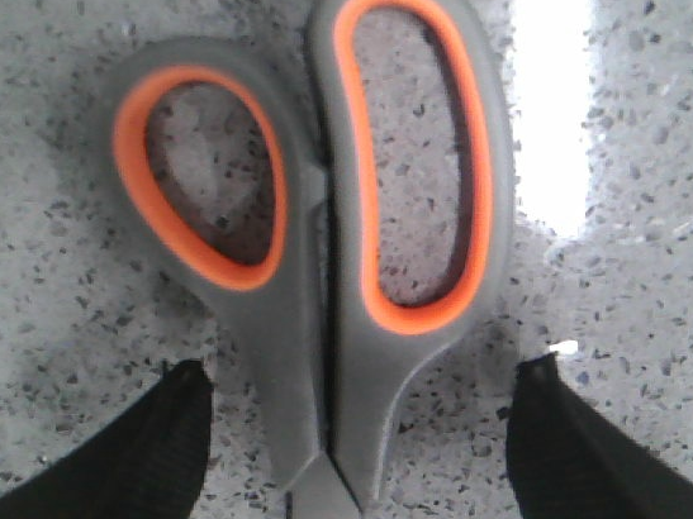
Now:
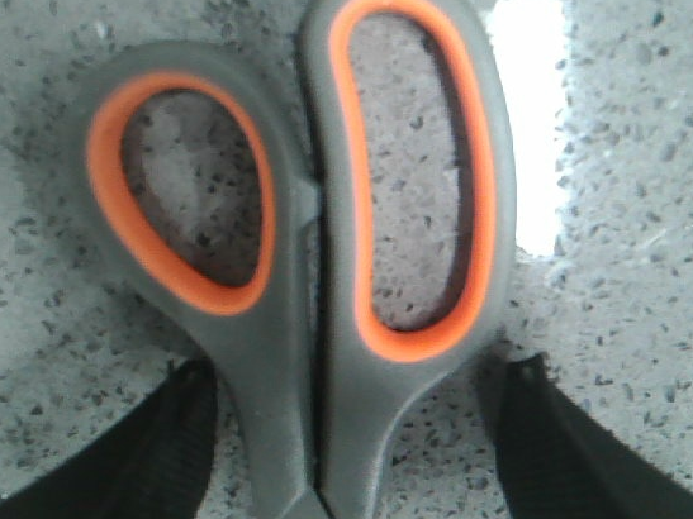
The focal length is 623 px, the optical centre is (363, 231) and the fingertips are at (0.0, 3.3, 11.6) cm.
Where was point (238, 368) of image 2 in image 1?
[255, 340]
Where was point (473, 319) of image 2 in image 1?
[473, 296]
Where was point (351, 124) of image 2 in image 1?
[356, 111]
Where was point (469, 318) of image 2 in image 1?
[469, 294]
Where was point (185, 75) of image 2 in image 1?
[201, 67]
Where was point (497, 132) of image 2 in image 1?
[493, 118]
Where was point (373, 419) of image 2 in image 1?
[380, 388]
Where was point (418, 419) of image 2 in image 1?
[424, 390]
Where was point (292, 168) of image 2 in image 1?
[301, 154]
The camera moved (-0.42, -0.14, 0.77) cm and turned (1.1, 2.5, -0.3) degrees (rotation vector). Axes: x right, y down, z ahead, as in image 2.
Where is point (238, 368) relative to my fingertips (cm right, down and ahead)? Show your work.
Same point in image 1: (255, 340)
Lens distortion: small
Without the rotation = (255, 340) rotated by (-1.1, -2.5, 0.3) degrees = (226, 353)
Disparity in y = 353 - 368 = -15 px
Pixels from centre = 353 - 231 = 122 px
Depth = (focal length · move down - pixels from centre · move ahead) / disparity = (623 · (-0.14) - 122 · 0.77) / (-15) = (-87.22 - 93.94) / (-15) = -181.16 / (-15) = 12.1 cm
Right of the camera = (x - centre x) · depth / focal length = (238 - 363) · 12.1 / 623 = -2.4 cm
Down from the camera = (y - centre y) · depth / focal length = (368 - 231) · 12.1 / 623 = 2.7 cm
From the fingertips = (right, down, depth) - fingertips = (-2.4, 2.7, 12.1) - (0.0, 3.3, 11.6) = (-2.4, -0.6, 0.5) cm
Between the fingers? maybe
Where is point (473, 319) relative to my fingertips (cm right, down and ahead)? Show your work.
Same point in image 1: (473, 296)
Lens distortion: small
Without the rotation = (473, 296) rotated by (-1.1, -2.5, 0.3) degrees = (445, 308)
Disparity in x = 445 - 473 = -28 px
Pixels from centre = 445 - 363 = 82 px
Depth = (focal length · move right - pixels from centre · move ahead) / disparity = (623 · (-0.42) - 82 · 0.77) / (-28) = (-261.66 - 63.14) / (-28) = -324.8 / (-28) = 11.6 cm
Right of the camera = (x - centre x) · depth / focal length = (473 - 363) · 11.6 / 623 = 2.0 cm
Down from the camera = (y - centre y) · depth / focal length = (319 - 231) · 11.6 / 623 = 1.6 cm
From the fingertips = (right, down, depth) - fingertips = (2.0, 1.6, 11.6) - (0.0, 3.3, 11.6) = (2.0, -1.7, 0.0) cm
Between the fingers? maybe
